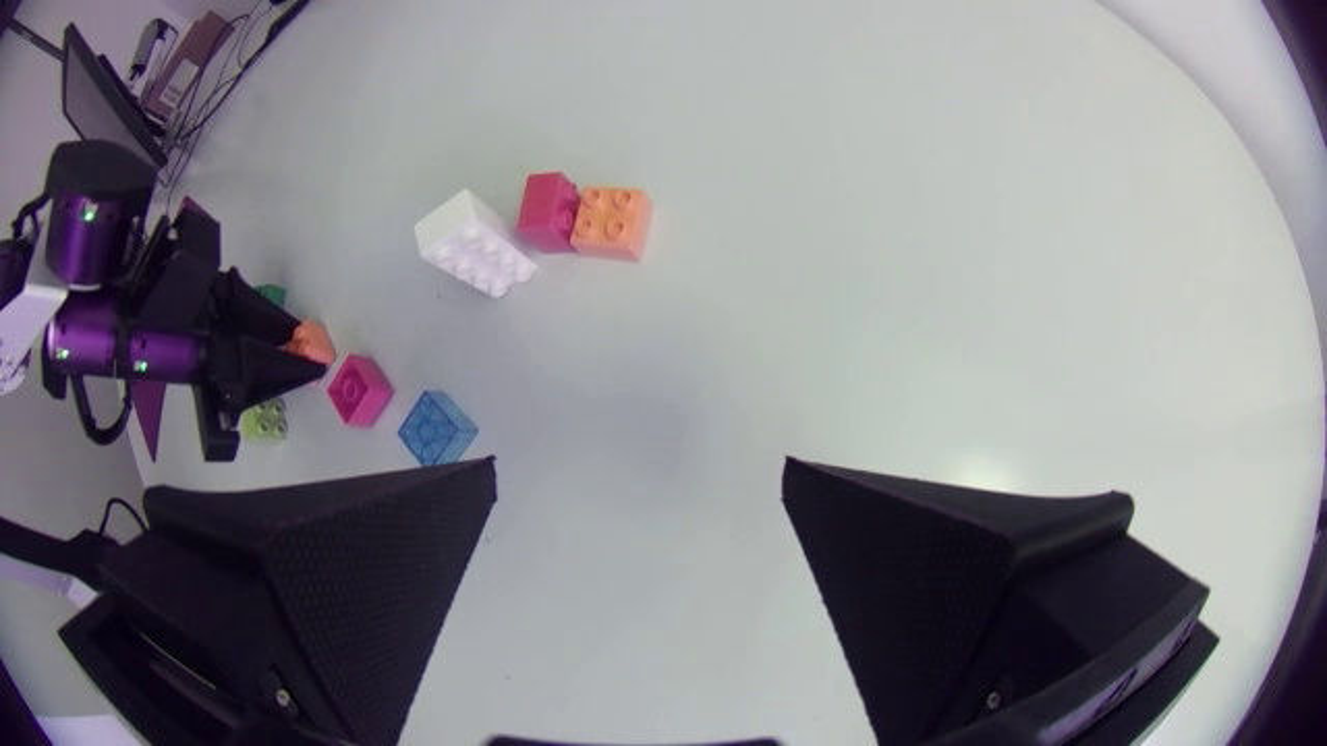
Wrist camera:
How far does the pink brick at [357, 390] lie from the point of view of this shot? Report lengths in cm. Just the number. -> 23.6
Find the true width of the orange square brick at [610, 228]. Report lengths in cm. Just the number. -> 3.3
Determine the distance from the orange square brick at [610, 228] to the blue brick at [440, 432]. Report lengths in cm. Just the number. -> 13.0
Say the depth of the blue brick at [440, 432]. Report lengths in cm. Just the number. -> 21.8
